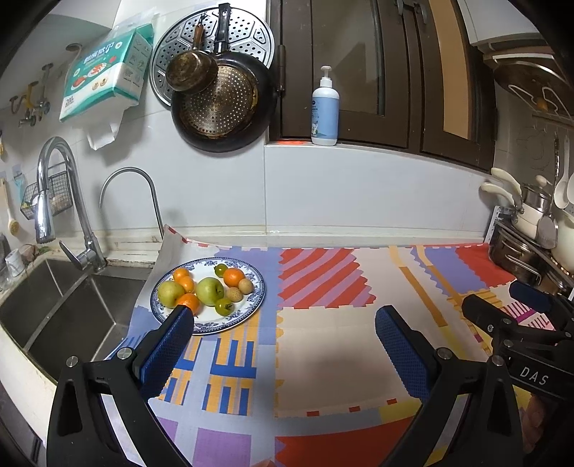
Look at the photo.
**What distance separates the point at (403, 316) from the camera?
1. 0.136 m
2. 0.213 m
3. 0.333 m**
3.

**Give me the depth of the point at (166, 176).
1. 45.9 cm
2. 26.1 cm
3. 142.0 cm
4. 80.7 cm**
1.

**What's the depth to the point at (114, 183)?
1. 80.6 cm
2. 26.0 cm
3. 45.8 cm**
3.

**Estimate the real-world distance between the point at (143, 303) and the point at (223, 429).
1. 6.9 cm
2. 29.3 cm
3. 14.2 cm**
2.

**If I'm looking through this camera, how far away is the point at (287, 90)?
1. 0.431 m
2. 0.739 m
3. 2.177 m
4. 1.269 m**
1.

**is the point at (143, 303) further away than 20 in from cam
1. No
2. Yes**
1.

